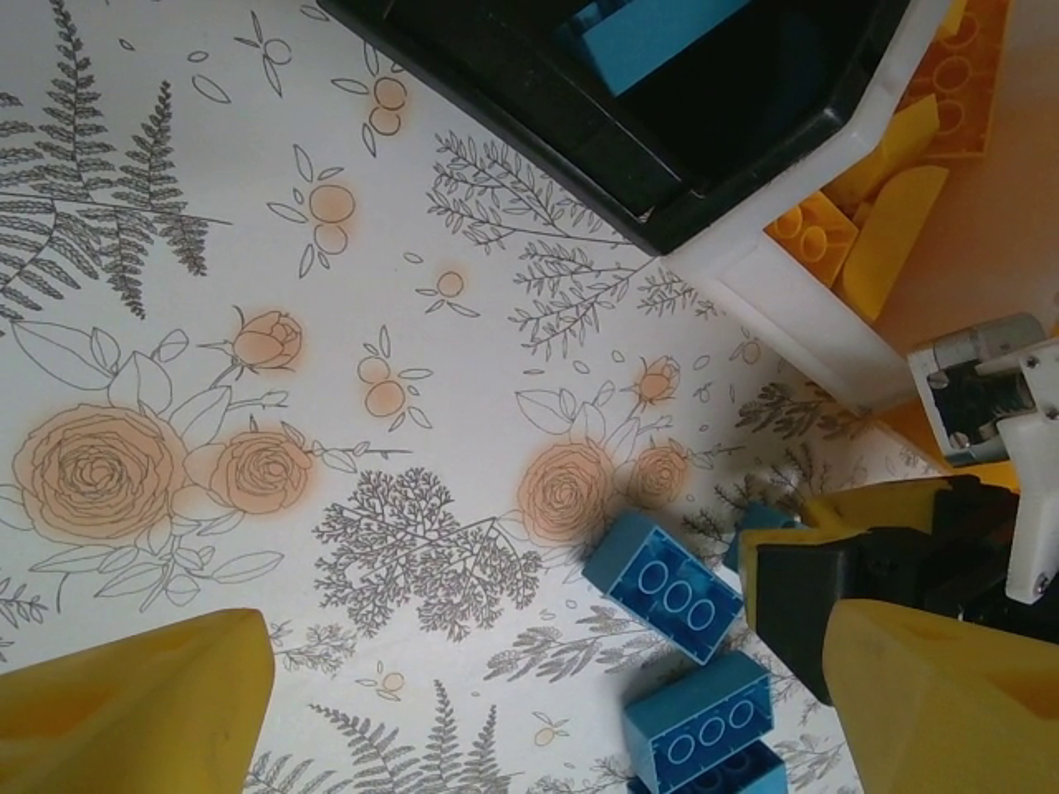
More than 2 centimetres wide: is that true of the blue brick at <641, 569>?
1: No
2: Yes
2
